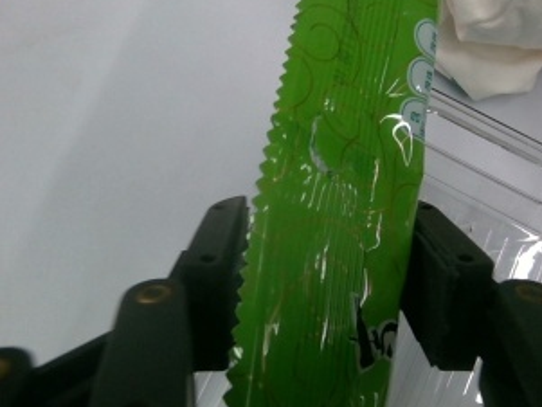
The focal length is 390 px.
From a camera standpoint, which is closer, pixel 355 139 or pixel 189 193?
pixel 355 139

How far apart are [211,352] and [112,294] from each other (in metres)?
0.141

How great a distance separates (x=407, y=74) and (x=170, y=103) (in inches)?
6.33

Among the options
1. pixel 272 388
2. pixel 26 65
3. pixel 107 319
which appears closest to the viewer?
pixel 272 388

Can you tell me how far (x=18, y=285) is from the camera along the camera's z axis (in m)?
0.199

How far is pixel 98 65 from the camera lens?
0.727ft

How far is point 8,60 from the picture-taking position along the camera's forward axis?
0.220 meters

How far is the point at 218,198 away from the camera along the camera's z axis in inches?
8.28

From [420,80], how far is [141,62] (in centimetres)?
18.1

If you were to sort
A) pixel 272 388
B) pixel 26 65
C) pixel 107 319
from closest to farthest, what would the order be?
1. pixel 272 388
2. pixel 107 319
3. pixel 26 65

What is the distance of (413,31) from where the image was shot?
0.087 m

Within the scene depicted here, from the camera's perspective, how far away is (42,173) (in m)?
0.210

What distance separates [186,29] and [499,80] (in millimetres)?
179

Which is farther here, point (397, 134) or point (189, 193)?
point (189, 193)

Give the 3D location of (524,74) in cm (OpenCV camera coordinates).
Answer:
(14.1, -7.1, 21.1)

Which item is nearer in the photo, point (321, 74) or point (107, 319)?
point (321, 74)

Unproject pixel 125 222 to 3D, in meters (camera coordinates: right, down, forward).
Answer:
(-0.076, 0.010, 0.206)

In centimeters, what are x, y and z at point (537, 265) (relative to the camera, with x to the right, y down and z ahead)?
(14.9, 3.5, 21.3)

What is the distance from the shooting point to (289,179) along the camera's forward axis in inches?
3.08

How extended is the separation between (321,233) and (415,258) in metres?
0.025

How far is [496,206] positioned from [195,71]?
0.186m

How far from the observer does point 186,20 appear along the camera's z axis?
227mm

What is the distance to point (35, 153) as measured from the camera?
0.212 meters
